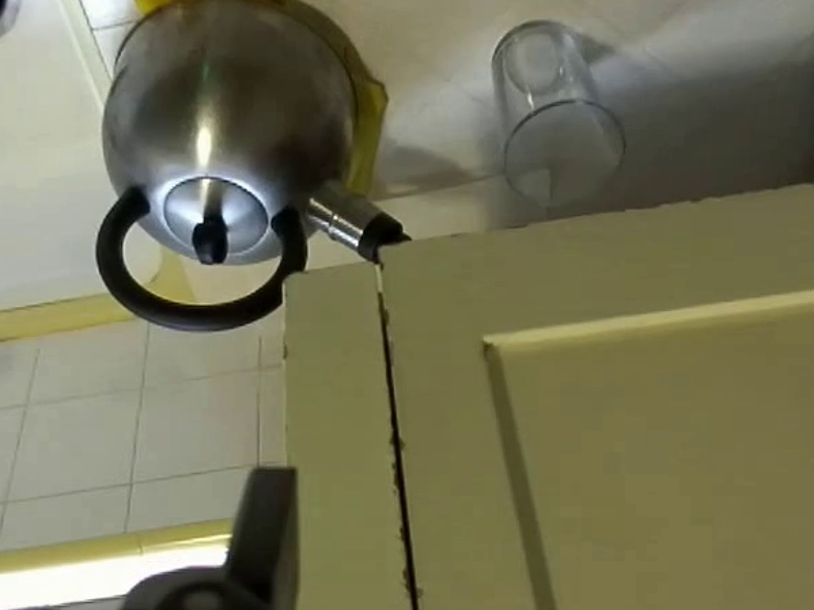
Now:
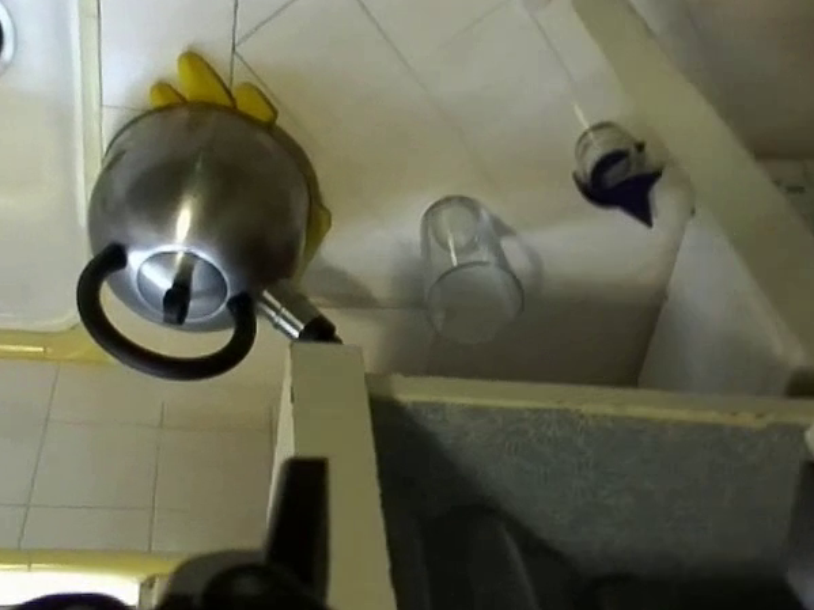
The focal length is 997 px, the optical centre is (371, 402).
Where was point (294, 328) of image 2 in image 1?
[352, 235]
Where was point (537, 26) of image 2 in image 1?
out of view
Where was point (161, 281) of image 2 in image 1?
[193, 217]
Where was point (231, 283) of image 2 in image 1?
[268, 201]
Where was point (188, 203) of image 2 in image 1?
[204, 118]
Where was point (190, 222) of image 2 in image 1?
[211, 139]
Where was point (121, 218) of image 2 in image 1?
[134, 154]
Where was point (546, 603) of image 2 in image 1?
hidden
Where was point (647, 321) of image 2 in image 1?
[813, 115]
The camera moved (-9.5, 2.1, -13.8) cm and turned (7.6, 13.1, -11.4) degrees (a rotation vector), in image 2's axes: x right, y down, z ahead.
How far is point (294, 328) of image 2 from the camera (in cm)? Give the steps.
Match in image 1: (352, 235)
Lens distortion: small
With the camera's turn undone = (352, 235) rotated by (-7.6, -13.1, 11.4) degrees = (143, 342)
Parallax in x = 143 - 294 = -151 px
Pixels from centre = 143 - 371 = -228 px
Depth = (focal length · move right - pixels from centre · move ahead) / parallax = (997 · (-9.5) - (-228) · (-13.8)) / (-151) = (-9471.5 - 3146.4) / (-151) = -12617.9 / (-151) = 83.6 cm
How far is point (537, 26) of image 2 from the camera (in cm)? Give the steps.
Match in image 1: out of view, so can't triangulate
Estimated depth ≈ 84.8 cm
